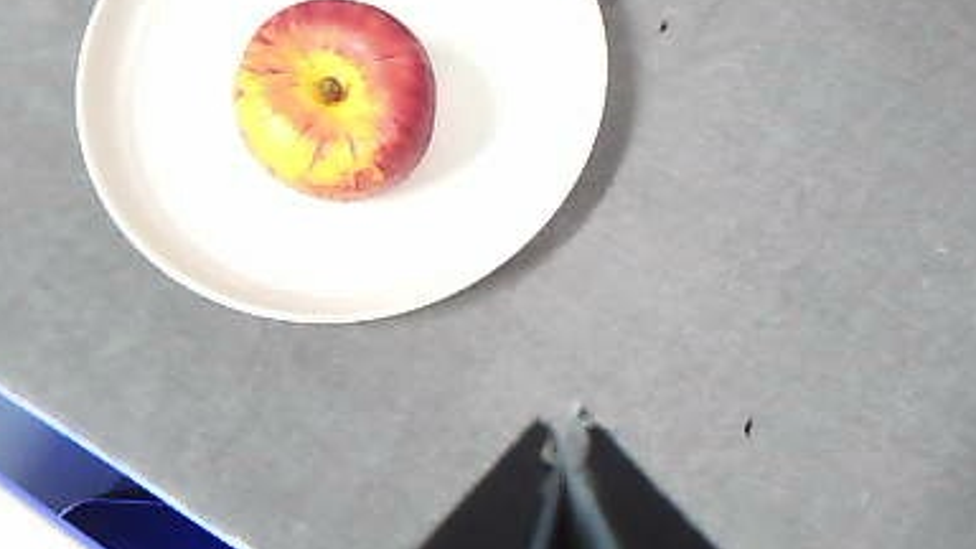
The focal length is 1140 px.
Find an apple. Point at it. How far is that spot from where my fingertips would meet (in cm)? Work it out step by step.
Where the fingertips would meet: at (575, 446), depth ≈ 13.4 cm
Apple: at (334, 82), depth ≈ 39.3 cm
Ahead = object depth - fingertip depth = 39.3 - 13.4 = 25.9 cm
Right of the fingertips ≈ -8.3 cm
Down from the fingertips ≈ -7.5 cm
Straight-line distance = √(ahead² + right² + down²) = √(25.9² + (-8.3)² + (-7.5)²) = 28.2 cm
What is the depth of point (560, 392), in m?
0.42
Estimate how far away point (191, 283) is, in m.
0.41
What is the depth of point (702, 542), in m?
0.10
